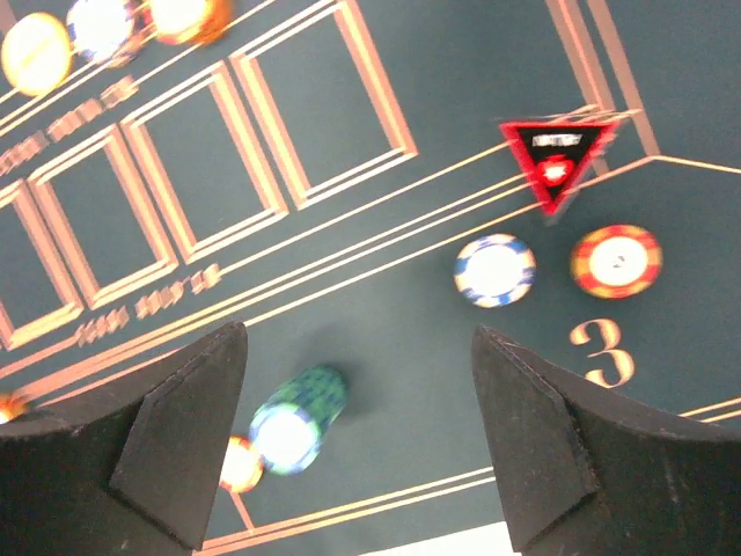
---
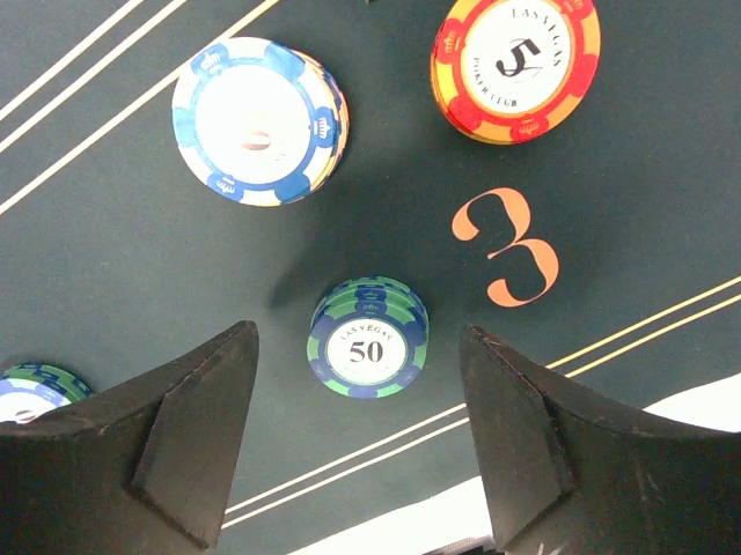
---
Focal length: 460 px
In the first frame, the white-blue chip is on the right.
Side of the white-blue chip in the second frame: left.
